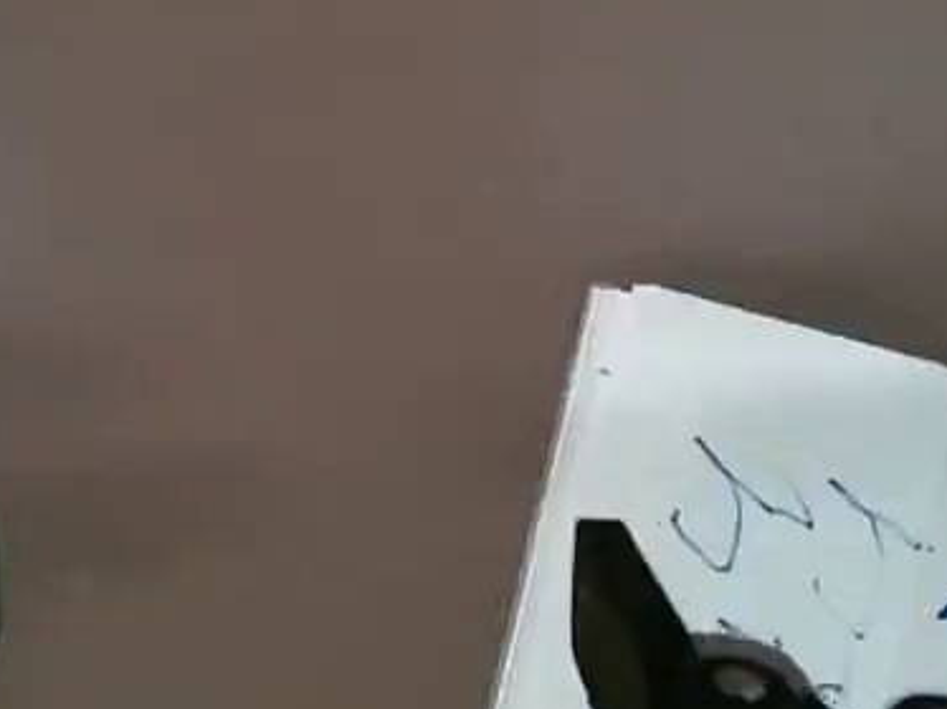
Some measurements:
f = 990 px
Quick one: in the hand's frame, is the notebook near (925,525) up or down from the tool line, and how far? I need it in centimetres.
down by 10.5 centimetres
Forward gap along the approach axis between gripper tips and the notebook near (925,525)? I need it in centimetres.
22.9 centimetres
